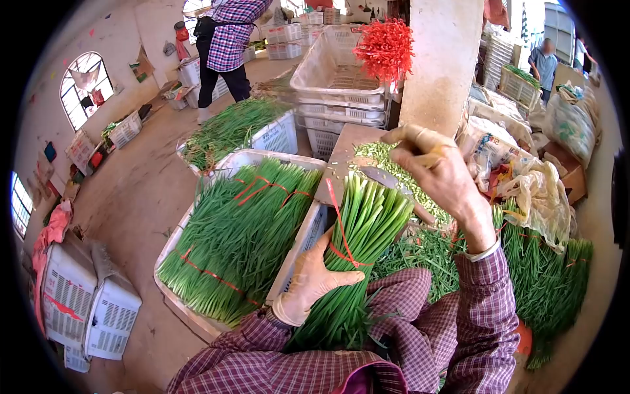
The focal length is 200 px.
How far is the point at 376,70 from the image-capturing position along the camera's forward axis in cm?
55.9

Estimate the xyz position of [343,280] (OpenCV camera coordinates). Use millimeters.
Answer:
(36, 125, 290)

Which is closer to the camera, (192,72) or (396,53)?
(396,53)

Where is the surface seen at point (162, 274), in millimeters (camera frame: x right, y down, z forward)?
(-516, 248, 475)

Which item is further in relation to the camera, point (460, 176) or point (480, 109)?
point (480, 109)

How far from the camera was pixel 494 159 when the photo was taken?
0.98m

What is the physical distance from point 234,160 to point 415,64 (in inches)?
33.48

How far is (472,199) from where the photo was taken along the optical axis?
16.8 centimetres

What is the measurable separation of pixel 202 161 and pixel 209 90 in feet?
2.92

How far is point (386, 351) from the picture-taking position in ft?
1.16

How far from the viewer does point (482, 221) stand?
0.536ft

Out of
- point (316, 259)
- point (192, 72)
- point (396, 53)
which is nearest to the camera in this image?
point (316, 259)

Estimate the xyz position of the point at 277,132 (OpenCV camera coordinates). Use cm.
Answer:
(-23.9, -36.2, 105.4)

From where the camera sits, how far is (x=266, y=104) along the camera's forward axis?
1039 millimetres

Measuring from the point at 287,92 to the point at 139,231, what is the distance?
1.38 metres

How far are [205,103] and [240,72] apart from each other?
0.49 m

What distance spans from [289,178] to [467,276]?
64.6 cm

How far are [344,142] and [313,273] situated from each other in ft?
1.86

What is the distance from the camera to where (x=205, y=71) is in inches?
45.58

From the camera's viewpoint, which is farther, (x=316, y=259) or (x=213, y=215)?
(x=213, y=215)

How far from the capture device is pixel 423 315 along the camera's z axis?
467 mm

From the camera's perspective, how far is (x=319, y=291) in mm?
283

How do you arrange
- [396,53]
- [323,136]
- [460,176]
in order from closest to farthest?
[460,176], [396,53], [323,136]
